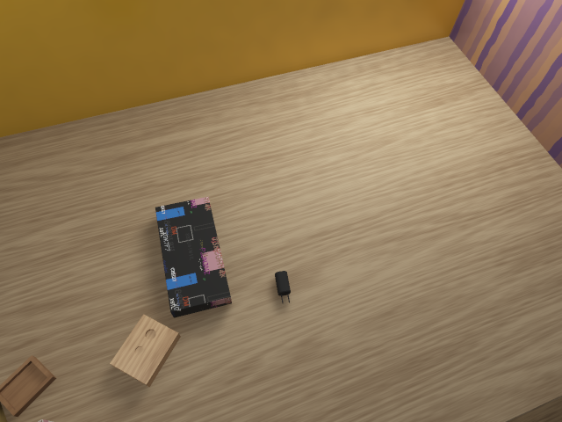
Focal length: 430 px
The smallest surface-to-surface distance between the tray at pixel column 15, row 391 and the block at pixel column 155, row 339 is 9.7 cm.
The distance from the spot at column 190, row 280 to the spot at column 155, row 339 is 12.0 cm.
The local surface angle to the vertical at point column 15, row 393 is 90 deg.
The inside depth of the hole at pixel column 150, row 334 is 0.6 cm.
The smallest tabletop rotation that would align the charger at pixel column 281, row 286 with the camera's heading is 14 deg.
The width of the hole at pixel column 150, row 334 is 1.9 cm.
